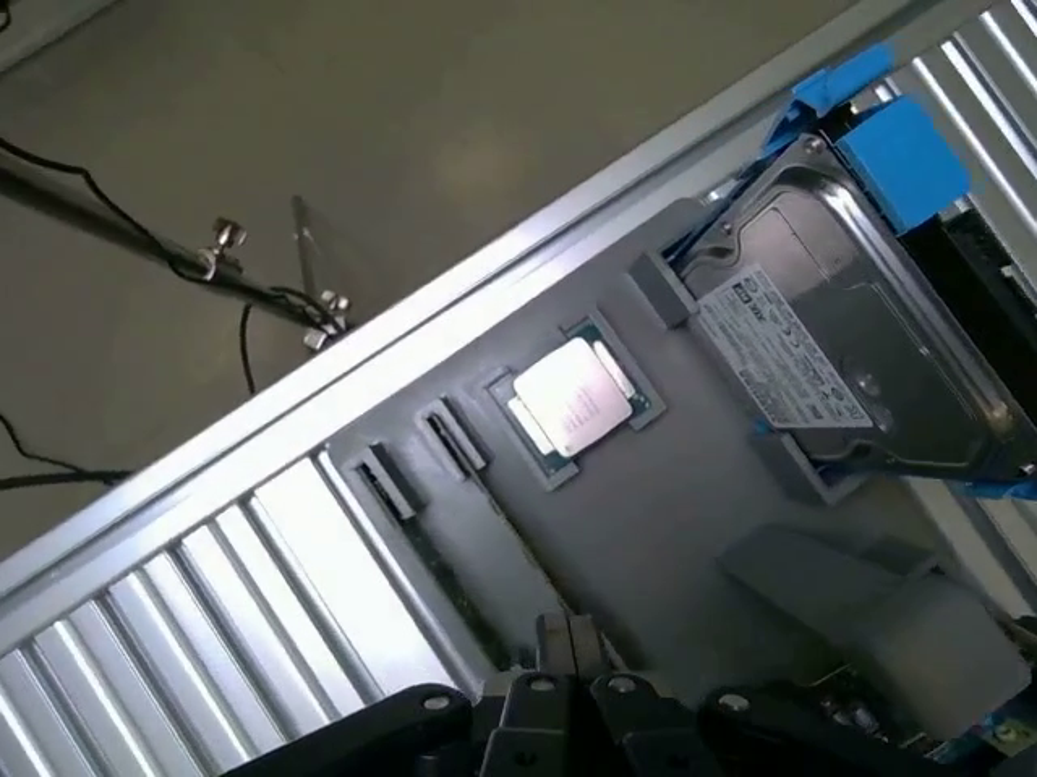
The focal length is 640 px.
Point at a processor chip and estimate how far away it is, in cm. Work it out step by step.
Pixel: (571, 395)
Opposite edges: (544, 356), (600, 437)
Apparent span = sqrt((600 - 544)**2 + (437 - 356)**2) = 98 px
True span ~ 4.2 cm
Distance = focal length * true span / apparent span = 640 * 4.2 / 98 = 27.4 cm
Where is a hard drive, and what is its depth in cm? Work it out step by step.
Pixel: (833, 332)
Opposite edges: (734, 199), (936, 475)
Apparent span = sqrt((936 - 734)**2 + (475 - 199)**2) = 342 px
True span ~ 9.9 cm
Distance = focal length * true span / apparent span = 640 * 9.9 / 342 = 18.5 cm
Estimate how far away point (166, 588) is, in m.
0.290
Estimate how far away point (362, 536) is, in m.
0.293
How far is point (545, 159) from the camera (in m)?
1.162
